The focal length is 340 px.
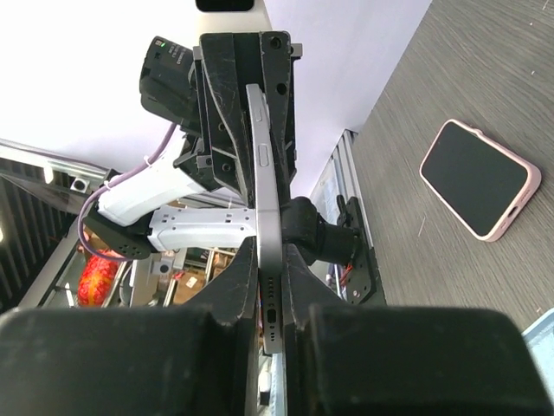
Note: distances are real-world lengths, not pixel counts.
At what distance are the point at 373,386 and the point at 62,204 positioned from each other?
3.453 ft

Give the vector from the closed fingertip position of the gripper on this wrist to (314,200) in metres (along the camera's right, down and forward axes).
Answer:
(0.093, -0.036, 0.695)

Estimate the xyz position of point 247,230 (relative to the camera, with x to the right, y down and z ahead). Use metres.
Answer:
(-0.045, 0.034, 0.497)

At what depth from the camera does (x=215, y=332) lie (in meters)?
0.043

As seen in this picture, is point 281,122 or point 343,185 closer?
point 281,122

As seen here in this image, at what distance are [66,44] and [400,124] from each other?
0.607 meters

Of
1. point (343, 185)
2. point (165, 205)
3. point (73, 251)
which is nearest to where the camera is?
point (165, 205)

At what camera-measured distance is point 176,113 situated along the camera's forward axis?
331mm

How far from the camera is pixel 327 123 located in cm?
75.0

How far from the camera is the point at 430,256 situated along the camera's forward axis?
1.238 ft

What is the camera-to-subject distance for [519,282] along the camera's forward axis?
265 millimetres

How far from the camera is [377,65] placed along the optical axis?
650 millimetres

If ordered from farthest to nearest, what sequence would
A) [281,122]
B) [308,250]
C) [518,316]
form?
1. [308,250]
2. [518,316]
3. [281,122]

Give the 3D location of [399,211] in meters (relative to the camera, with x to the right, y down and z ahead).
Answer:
(0.166, 0.005, 0.463)

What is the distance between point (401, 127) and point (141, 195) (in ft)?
1.277

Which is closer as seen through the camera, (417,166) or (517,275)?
(517,275)

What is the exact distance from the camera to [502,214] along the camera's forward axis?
283 mm

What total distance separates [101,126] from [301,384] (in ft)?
2.656

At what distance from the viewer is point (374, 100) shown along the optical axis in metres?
0.704

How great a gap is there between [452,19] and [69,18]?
614 millimetres

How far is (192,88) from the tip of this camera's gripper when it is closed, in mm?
211

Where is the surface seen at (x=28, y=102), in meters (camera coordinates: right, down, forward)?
(-0.523, -0.220, 0.702)

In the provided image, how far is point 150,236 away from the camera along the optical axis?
51.7 cm

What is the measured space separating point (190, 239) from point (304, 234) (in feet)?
0.568

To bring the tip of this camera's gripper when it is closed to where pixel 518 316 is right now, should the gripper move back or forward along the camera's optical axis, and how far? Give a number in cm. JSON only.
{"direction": "forward", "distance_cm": 11.0}

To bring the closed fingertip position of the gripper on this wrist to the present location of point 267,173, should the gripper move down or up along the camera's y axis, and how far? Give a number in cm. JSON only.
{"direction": "up", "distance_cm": 3.1}

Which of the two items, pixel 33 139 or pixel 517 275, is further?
pixel 33 139
